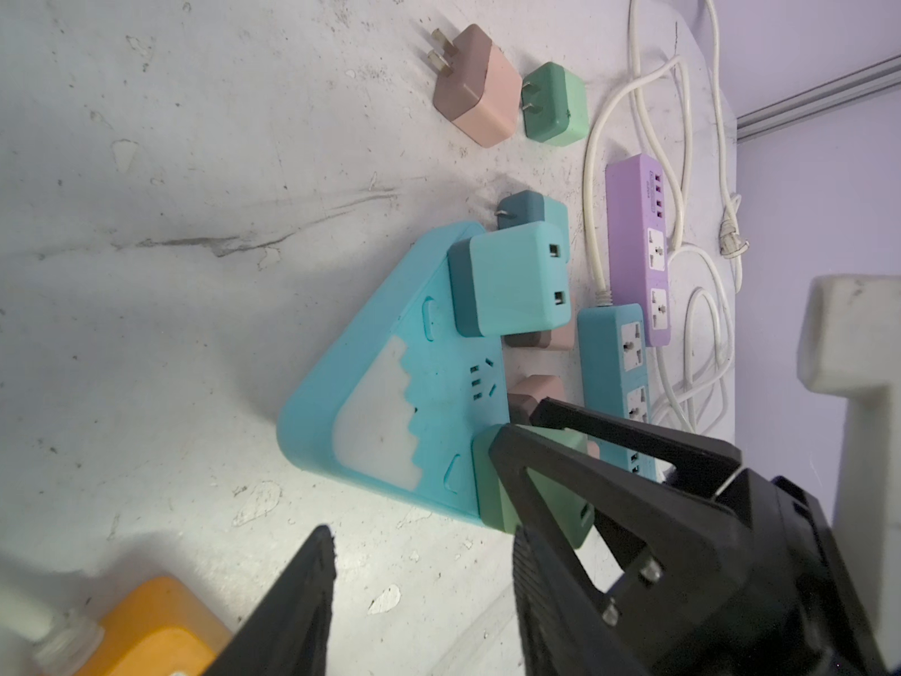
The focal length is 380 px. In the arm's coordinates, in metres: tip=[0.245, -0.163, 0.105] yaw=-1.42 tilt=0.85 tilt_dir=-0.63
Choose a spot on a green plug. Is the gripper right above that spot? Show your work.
Green plug: at (553, 90)
Going straight down, the gripper lands at: (297, 476)
Error right in the image ≈ 0.153 m
Error up in the image ≈ 0.217 m
Image right, in the arm's axes = (cos(yaw), sin(yaw)) = (cos(-1.42), sin(-1.42)) = (0.150, -0.989)
Image up, in the arm's axes = (-sin(yaw), cos(yaw)) = (0.989, 0.150)
Move = error right × image right + error up × image up = 0.153 × (0.150, -0.989) + 0.217 × (0.989, 0.150) = (0.238, -0.119) m
New position = tip + move = (0.245, -0.163) + (0.238, -0.119) = (0.483, -0.282) m
Distance to move = √(0.238² + (-0.119)²) = 0.266 m
Lined up (within 0.02 m)? 0.266 ≥ 0.02, so no
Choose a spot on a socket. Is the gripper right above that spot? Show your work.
Socket: at (632, 177)
Going straight down, the gripper lands at: (297, 476)
Error right in the image ≈ 0.275 m
Error up in the image ≈ 0.199 m
Image right, in the arm's axes = (cos(yaw), sin(yaw)) = (cos(-1.42), sin(-1.42)) = (0.150, -0.989)
Image up, in the arm's axes = (-sin(yaw), cos(yaw)) = (0.989, 0.150)
Move = error right × image right + error up × image up = 0.275 × (0.150, -0.989) + 0.199 × (0.989, 0.150) = (0.238, -0.242) m
New position = tip + move = (0.245, -0.163) + (0.238, -0.242) = (0.483, -0.405) m
Distance to move = √(0.238² + (-0.242)²) = 0.339 m
Lined up (within 0.02 m)? 0.339 ≥ 0.02, so no
